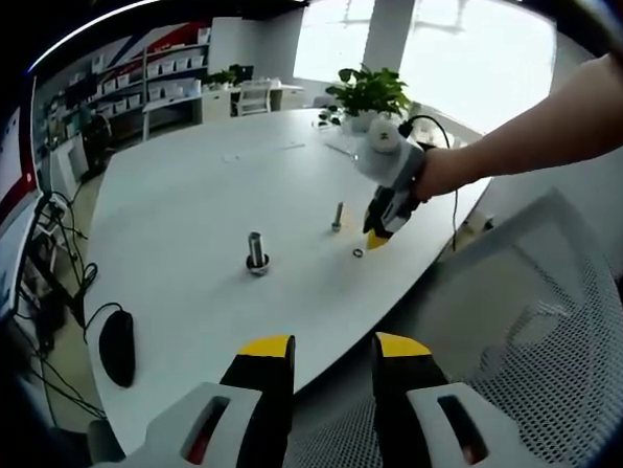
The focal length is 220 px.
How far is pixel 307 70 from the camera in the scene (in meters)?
3.588

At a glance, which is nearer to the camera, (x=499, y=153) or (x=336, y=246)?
(x=499, y=153)

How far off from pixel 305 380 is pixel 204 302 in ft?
0.577

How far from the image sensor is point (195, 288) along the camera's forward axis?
29.6cm

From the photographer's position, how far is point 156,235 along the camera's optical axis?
0.366m

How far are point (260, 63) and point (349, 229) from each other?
19.687 feet

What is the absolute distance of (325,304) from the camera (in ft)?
0.993

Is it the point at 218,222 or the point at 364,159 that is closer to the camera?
the point at 364,159

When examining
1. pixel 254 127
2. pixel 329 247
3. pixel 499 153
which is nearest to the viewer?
pixel 499 153

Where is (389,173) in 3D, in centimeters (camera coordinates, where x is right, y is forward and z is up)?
(9.3, 24.8, 7.4)

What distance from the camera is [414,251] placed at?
1.319ft

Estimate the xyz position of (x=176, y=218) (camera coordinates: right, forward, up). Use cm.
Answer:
(-29.0, 40.8, 3.4)

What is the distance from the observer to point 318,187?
54.1 centimetres

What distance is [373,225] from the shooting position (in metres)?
0.338

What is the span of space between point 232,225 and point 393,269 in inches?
12.13

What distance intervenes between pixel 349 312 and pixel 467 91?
9.688 ft

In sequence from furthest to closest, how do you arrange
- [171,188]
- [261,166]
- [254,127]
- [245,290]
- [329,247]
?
[254,127] → [261,166] → [171,188] → [329,247] → [245,290]

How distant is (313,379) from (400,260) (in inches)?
10.28

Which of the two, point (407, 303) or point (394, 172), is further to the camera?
point (407, 303)

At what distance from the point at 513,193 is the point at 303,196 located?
7.770 feet

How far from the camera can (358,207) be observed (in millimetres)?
493

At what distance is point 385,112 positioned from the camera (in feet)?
3.161

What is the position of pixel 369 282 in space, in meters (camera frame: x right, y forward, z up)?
(0.092, 0.339, -0.077)
